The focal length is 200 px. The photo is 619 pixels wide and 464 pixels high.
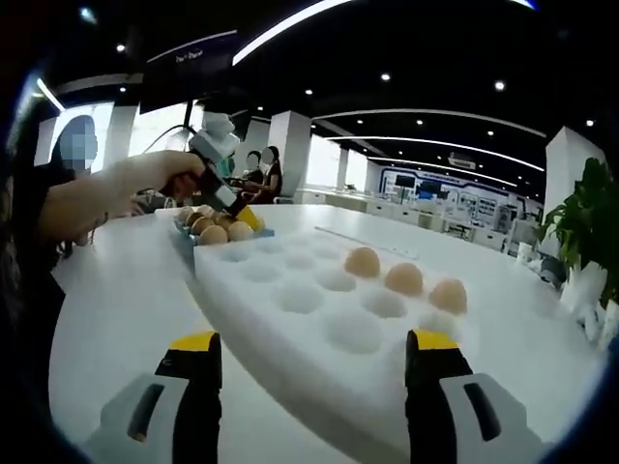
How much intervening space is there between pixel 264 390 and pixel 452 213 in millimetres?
3381

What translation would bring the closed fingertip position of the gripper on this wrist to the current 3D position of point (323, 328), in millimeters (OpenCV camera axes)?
(-4, 5, 2)

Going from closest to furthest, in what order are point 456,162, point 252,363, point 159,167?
point 252,363
point 159,167
point 456,162

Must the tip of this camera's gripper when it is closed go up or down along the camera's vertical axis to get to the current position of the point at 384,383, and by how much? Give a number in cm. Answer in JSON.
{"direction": "down", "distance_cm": 2.1}

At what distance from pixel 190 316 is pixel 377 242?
0.47 m

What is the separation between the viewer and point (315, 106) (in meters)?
3.81

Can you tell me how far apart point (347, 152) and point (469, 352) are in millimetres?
6392

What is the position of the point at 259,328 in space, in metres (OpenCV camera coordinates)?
(-0.036, 0.060, 0.126)

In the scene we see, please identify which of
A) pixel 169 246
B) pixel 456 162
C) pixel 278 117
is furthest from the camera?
pixel 456 162

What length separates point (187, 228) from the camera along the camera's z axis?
0.950 feet

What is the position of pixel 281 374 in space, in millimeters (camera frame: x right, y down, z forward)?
(-19, 83, 105)

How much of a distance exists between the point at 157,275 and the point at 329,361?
0.737ft

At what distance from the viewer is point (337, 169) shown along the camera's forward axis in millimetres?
6120

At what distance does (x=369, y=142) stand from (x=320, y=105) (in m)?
2.47

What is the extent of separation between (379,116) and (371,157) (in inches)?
80.52

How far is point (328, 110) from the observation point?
153.78 inches

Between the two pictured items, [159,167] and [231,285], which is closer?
[231,285]

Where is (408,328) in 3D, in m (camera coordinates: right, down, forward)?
(0.072, 0.067, 0.132)

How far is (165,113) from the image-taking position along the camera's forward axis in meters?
2.90

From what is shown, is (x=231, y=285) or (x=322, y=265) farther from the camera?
(x=322, y=265)

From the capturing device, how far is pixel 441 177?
5526 millimetres

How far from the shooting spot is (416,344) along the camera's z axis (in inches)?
3.32

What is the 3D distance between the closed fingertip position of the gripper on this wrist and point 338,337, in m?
0.01

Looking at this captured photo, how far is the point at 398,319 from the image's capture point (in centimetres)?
14.3

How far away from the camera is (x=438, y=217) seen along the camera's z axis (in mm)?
2372

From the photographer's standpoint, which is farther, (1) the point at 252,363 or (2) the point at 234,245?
(2) the point at 234,245

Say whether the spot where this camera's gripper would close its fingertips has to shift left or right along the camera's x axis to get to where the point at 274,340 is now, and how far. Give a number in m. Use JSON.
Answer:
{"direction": "left", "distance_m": 0.036}
